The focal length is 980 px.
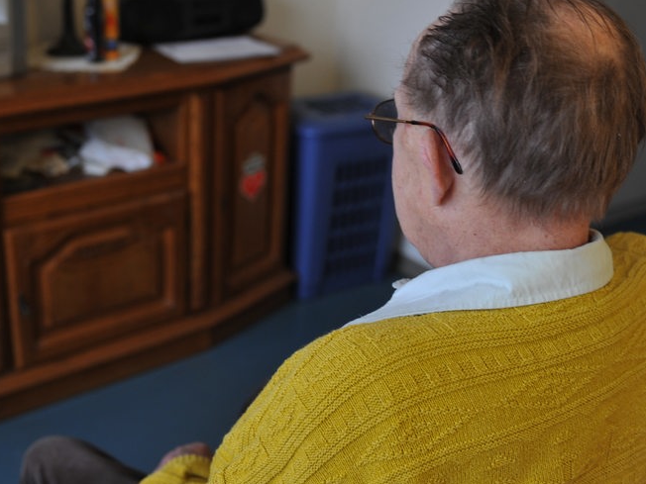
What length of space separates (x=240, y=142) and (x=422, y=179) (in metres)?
1.93

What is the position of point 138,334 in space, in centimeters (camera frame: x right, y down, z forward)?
(-53, 26, 276)

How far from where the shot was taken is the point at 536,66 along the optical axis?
0.90 metres

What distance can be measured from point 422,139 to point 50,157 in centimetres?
180

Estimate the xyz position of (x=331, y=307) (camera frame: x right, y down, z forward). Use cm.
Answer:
(3, 22, 331)

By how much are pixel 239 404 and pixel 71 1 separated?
1.21 metres

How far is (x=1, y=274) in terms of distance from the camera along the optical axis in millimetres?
2407

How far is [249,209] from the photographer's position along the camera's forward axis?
3.02 m

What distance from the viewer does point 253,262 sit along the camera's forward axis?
313 cm

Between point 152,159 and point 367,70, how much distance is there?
3.94 feet

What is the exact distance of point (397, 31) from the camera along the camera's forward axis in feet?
11.3

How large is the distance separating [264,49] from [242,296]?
0.76 m

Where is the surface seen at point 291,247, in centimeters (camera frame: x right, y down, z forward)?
(-11, 2, 333)

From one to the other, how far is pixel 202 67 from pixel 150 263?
562 millimetres

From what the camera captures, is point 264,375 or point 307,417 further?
point 264,375

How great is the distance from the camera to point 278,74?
9.79 ft

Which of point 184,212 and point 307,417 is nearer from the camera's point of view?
point 307,417

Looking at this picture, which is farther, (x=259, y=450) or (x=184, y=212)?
(x=184, y=212)

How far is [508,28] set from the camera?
36.4 inches

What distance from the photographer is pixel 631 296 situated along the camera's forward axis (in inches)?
42.0

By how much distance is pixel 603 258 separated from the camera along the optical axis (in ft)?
3.43
